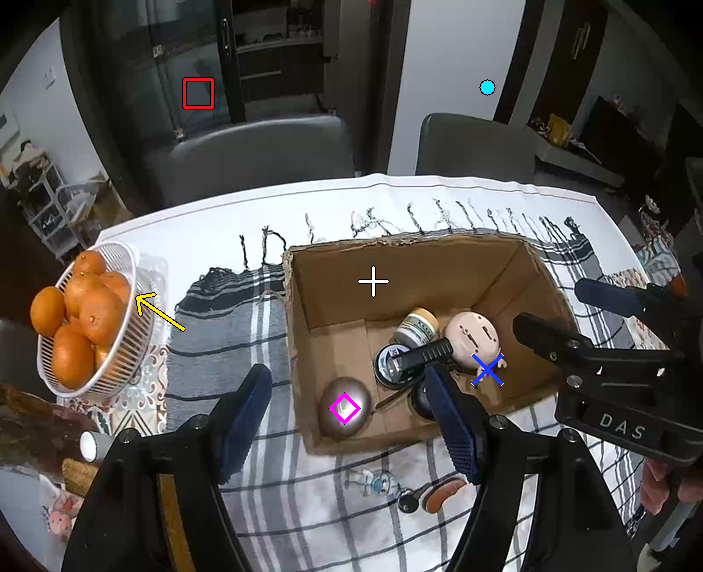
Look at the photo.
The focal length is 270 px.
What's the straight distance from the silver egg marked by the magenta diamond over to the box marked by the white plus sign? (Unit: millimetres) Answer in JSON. {"estimate_mm": 124}
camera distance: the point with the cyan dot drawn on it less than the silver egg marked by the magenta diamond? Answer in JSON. {"estimate": false}
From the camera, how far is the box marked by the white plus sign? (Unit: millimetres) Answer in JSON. {"estimate_mm": 252}
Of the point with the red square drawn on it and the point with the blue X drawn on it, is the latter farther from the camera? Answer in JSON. {"estimate": false}
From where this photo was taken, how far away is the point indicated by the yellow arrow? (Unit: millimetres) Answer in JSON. {"estimate_mm": 279}
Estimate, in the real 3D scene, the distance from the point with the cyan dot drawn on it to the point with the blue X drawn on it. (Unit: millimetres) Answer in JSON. {"estimate_mm": 1451}
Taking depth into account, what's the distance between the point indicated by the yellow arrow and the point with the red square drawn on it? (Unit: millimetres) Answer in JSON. {"estimate_mm": 1235}
